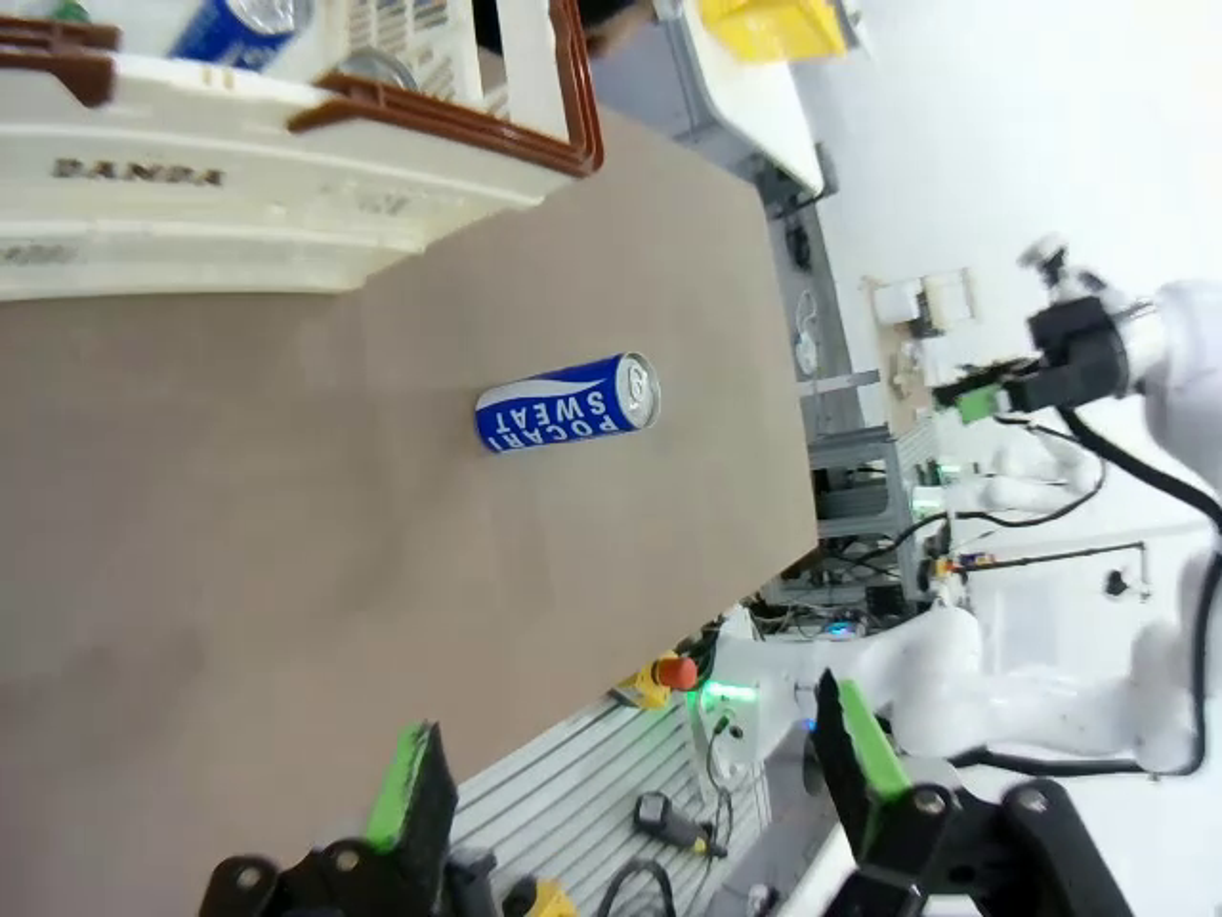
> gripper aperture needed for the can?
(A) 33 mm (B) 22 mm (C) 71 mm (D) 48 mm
(D)
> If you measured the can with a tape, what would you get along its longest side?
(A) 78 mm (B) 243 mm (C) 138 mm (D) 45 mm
(C)
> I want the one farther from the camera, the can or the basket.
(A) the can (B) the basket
(A)
